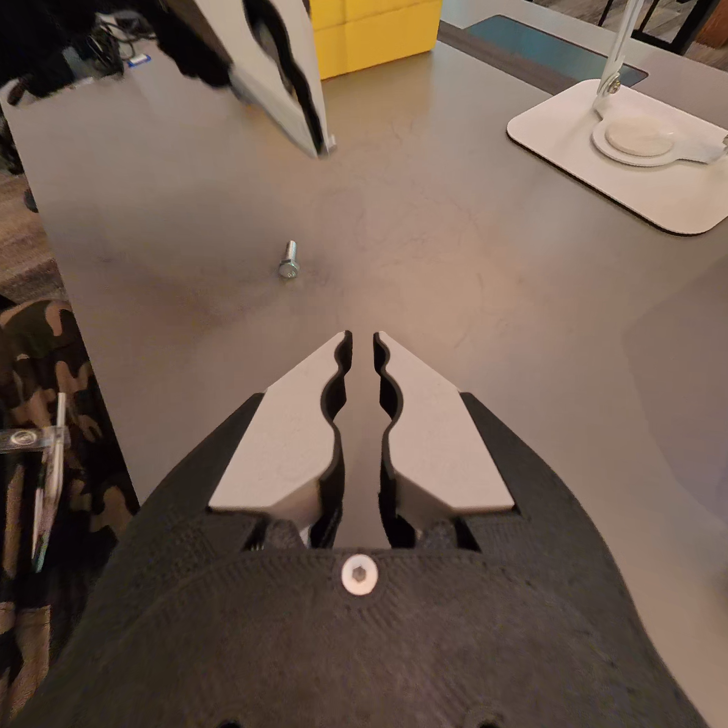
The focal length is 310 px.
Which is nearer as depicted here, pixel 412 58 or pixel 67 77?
pixel 412 58

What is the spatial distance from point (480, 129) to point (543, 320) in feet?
0.861

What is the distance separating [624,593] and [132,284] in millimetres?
368

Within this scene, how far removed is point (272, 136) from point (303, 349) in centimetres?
30.4

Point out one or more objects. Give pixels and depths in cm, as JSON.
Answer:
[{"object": "grey table", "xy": [453, 275], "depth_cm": 26.8}, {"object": "bolt", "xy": [289, 262], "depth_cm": 27.0}, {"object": "yellow box", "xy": [374, 35], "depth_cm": 39.1}]

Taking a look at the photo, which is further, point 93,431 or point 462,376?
point 93,431

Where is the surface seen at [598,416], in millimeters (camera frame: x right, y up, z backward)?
(161, -36, -209)

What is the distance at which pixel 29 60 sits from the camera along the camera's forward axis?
0.224m

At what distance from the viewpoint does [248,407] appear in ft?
0.290

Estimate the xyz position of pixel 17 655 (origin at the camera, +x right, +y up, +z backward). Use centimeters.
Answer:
(-19.7, -16.6, -17.4)

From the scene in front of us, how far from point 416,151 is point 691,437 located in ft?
1.176

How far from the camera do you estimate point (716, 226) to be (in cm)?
27.2

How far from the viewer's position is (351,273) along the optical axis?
27.6 cm

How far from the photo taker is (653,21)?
1.815 metres

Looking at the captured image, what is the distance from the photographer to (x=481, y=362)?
23.2cm

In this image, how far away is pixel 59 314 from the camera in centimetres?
29.9

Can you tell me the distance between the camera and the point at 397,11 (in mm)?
379

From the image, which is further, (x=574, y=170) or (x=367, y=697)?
(x=574, y=170)
